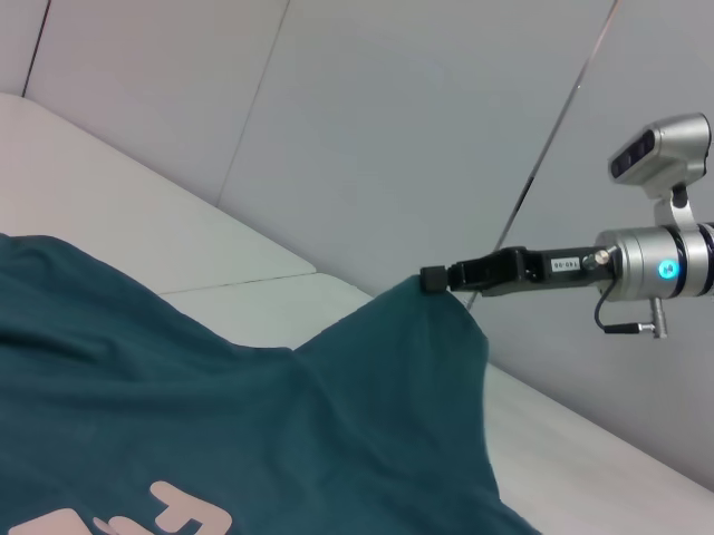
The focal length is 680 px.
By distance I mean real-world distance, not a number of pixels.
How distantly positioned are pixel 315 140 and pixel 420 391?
0.472 meters

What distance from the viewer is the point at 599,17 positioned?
0.728 meters

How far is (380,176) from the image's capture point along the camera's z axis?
33.42 inches

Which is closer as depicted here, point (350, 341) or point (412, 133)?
point (350, 341)

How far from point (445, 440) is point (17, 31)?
90.5 cm

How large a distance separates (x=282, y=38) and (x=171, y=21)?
0.601ft

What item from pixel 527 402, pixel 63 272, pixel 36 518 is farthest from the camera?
pixel 527 402

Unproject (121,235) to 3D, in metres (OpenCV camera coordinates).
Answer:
(-0.230, -0.037, 0.685)

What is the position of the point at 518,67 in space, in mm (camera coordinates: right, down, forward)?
(189, -231, 768)

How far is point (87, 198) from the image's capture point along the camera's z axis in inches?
29.44

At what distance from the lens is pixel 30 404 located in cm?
36.8

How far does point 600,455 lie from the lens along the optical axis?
665mm

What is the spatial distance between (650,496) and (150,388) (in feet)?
1.507

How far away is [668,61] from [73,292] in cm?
61.2

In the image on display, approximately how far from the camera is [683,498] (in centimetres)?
64.4

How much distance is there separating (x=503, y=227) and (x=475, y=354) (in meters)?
0.300

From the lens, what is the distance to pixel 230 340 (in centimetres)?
55.8

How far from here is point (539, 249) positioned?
77.3 centimetres

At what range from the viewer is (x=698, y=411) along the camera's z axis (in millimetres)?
718

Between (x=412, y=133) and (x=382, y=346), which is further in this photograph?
(x=412, y=133)

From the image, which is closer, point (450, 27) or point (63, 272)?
point (63, 272)

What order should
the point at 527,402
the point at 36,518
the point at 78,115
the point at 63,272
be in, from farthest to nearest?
the point at 78,115 → the point at 527,402 → the point at 63,272 → the point at 36,518

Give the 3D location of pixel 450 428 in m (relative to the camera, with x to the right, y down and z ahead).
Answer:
(0.072, 0.113, 0.493)
